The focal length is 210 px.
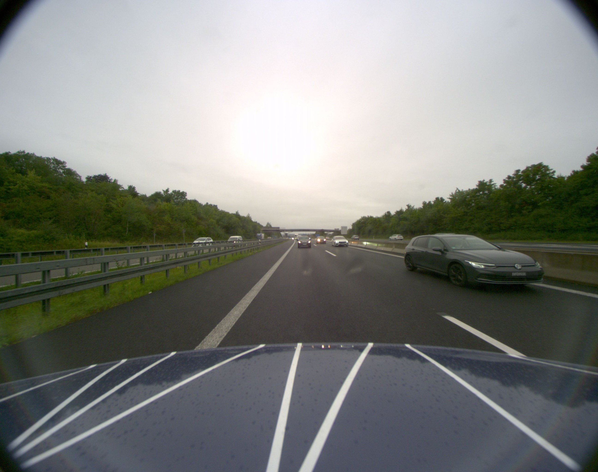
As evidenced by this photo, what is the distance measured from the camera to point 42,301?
4.07 meters

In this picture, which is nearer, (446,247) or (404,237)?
(446,247)

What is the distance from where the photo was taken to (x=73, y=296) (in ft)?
15.0

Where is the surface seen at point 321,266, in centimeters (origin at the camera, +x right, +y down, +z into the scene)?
(114, 151, 1124)

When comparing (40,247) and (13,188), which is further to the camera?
(13,188)

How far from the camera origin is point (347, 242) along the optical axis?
95.4 feet

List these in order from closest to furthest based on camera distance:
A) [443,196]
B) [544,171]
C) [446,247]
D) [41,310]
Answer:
[41,310]
[446,247]
[544,171]
[443,196]

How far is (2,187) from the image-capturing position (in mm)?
35479

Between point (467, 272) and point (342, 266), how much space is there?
5.64m

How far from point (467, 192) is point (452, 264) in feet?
175

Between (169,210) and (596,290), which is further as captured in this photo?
(169,210)

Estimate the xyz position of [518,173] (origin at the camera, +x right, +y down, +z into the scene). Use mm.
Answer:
(38578, -11478, 37177)

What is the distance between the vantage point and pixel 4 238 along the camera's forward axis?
1574 cm

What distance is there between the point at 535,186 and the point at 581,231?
10046mm

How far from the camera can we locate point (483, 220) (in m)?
40.5

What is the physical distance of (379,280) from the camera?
7.46 m

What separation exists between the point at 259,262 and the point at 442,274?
10.1m

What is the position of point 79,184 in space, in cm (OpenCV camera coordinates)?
(-4690, -1154, 4464)

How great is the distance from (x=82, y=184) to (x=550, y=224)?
84.3m

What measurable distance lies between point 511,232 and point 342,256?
37430 millimetres

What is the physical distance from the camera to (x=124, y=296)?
6313 mm

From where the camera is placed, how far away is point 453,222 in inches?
1870

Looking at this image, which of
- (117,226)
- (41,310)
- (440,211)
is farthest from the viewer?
(440,211)
